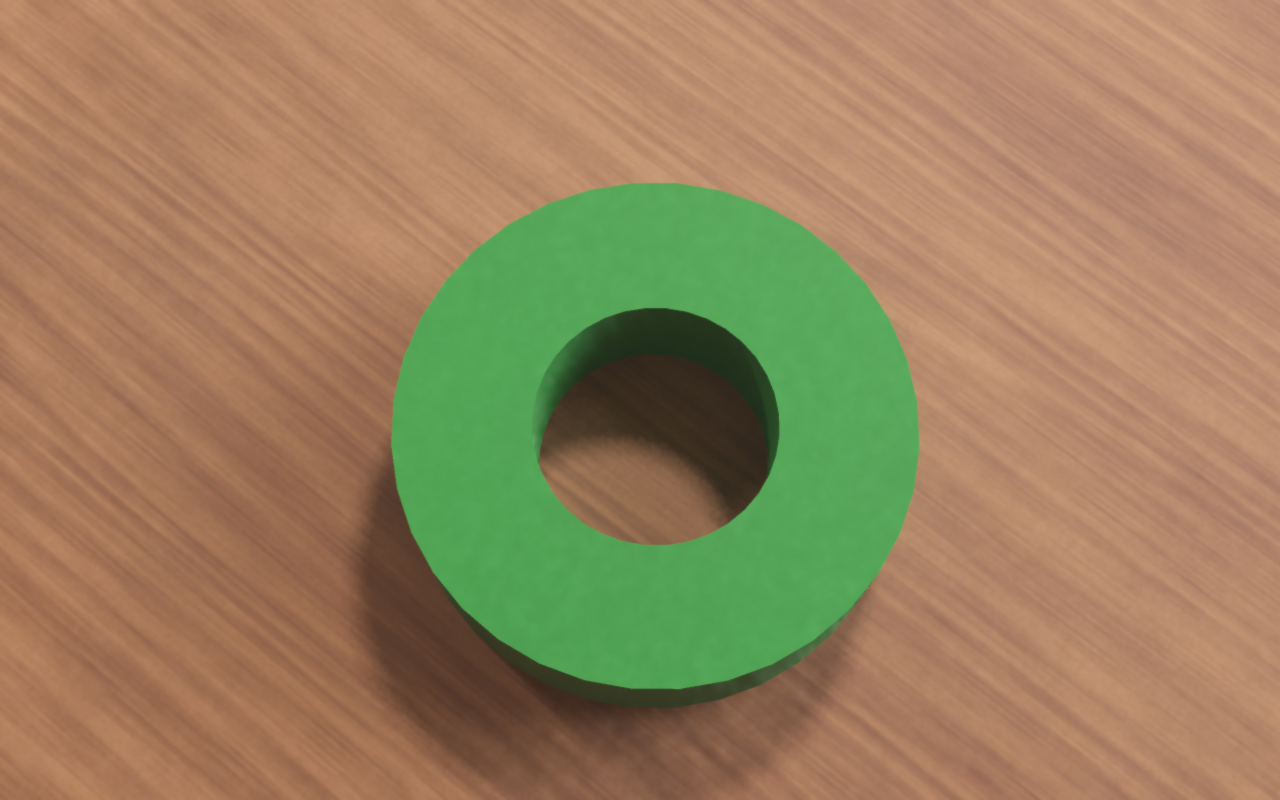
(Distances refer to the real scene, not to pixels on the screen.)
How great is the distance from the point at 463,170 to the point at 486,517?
0.198ft

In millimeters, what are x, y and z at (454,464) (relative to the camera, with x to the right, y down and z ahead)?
(-24, 8, 214)

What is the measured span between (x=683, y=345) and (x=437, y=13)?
6.7 cm

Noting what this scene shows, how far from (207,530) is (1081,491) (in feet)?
0.40

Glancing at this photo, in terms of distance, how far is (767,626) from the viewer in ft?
0.68

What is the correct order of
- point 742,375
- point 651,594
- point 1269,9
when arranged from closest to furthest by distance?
point 651,594, point 742,375, point 1269,9

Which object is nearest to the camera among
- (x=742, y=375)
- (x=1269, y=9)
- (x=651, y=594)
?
(x=651, y=594)

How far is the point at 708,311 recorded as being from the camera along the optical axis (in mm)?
220

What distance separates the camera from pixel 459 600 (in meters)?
0.21

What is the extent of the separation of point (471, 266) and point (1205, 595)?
10.9 centimetres

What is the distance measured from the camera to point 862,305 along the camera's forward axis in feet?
0.72

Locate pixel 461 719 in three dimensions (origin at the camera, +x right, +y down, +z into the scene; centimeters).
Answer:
(-2.4, 4.3, 22.3)

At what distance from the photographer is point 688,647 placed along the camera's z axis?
20.7 cm

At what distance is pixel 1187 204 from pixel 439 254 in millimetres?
110

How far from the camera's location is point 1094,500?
233mm

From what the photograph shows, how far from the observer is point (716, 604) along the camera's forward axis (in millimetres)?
209

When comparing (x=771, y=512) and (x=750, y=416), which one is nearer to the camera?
(x=771, y=512)

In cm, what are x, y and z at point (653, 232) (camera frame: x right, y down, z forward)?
(0.2, -2.2, 22.4)

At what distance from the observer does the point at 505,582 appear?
0.21 metres

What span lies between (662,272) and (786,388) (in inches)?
0.90

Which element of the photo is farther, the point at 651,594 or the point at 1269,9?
the point at 1269,9

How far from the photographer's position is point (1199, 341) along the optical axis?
0.24 metres
